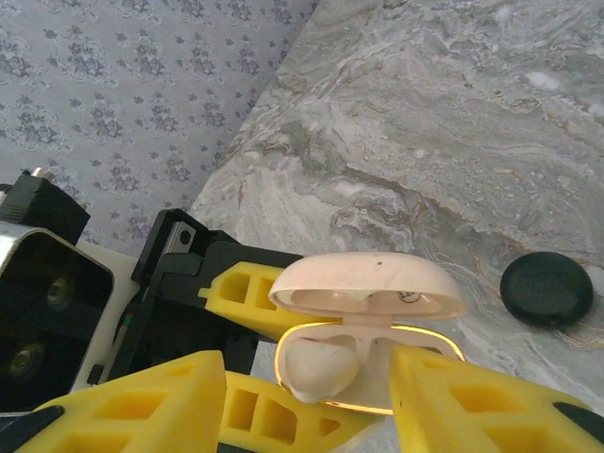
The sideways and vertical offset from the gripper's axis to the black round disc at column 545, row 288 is 14.6 centimetres to the right and 5.9 centimetres down.
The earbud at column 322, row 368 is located 0.5 centimetres from the end effector's fingertips.
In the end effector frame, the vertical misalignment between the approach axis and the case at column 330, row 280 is 2.3 centimetres up.
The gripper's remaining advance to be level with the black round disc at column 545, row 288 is 11.5 centimetres.
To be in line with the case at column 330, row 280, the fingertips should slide 0.5 centimetres to the right.
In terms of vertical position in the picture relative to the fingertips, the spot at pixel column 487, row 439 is further down.
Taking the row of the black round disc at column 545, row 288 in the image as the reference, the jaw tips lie below it.
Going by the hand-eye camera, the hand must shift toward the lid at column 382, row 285 up.
